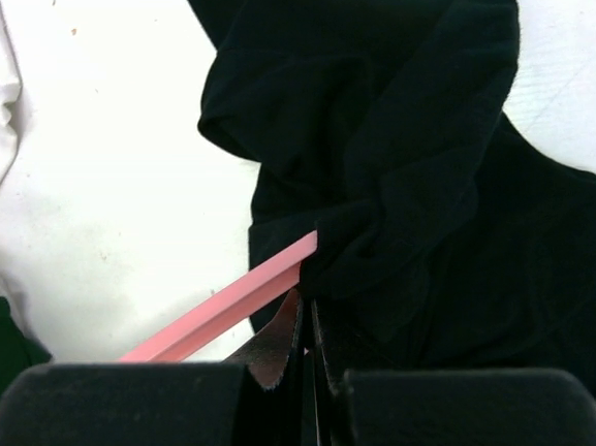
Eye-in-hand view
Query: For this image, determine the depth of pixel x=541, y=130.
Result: 259mm.
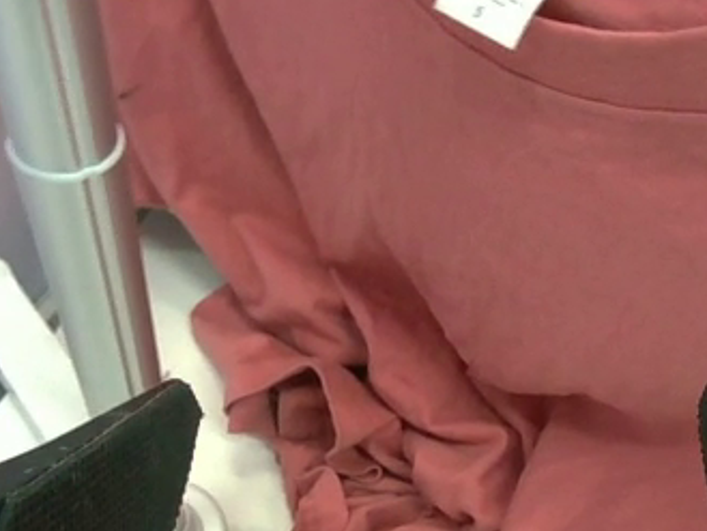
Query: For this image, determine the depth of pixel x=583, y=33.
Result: 199mm.
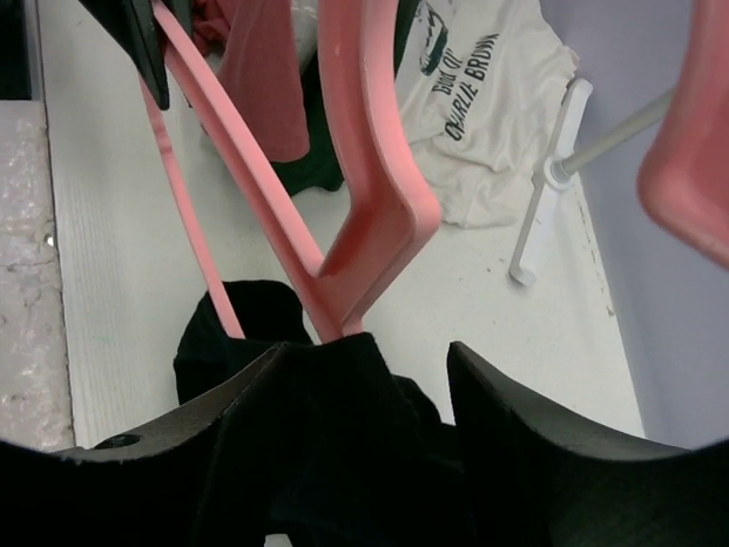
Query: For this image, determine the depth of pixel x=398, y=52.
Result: 358mm.
